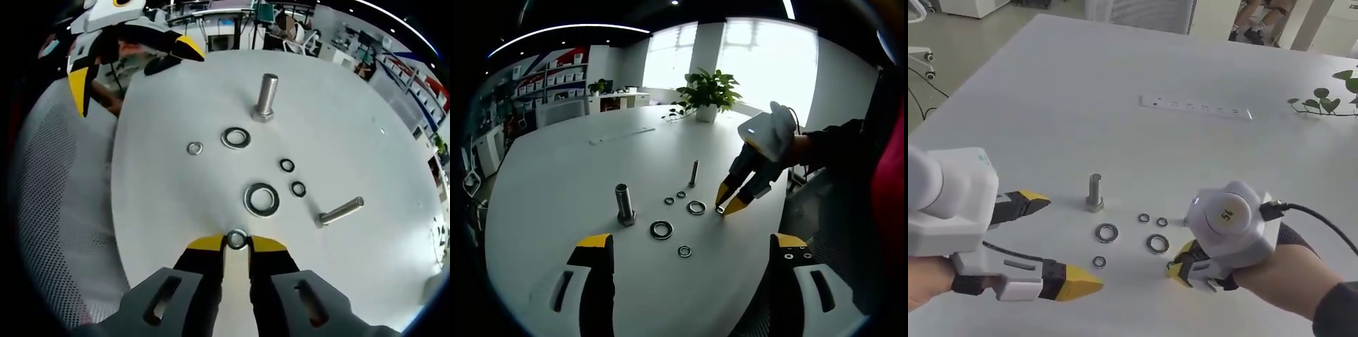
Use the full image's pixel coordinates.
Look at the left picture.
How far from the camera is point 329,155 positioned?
0.564 feet

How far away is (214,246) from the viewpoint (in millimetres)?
86

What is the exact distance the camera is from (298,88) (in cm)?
26.2

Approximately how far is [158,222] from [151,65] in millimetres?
392

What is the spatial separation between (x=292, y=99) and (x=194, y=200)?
0.237m

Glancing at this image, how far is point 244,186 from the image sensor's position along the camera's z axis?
0.146 meters

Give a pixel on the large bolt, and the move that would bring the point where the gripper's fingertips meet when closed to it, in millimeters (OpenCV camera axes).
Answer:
(266, 97), offset (39, -153, 39)

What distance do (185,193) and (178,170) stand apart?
2.8 cm

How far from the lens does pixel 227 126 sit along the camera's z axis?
0.613 feet

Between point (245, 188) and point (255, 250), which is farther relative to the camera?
point (245, 188)

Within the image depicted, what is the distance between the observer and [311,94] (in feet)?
0.838

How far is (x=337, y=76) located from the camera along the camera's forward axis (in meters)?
0.377

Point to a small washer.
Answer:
(237, 240)

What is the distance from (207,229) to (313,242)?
10.2 centimetres

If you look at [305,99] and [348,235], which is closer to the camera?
[348,235]

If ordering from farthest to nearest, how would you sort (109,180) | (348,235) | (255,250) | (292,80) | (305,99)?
(292,80) > (305,99) > (109,180) > (348,235) > (255,250)

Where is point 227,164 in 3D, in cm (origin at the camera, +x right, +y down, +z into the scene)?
(-0.4, -0.7, 15.8)

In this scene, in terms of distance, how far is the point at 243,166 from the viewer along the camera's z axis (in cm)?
15.8

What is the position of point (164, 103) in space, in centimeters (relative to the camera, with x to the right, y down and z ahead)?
(-11.1, -11.4, 21.5)
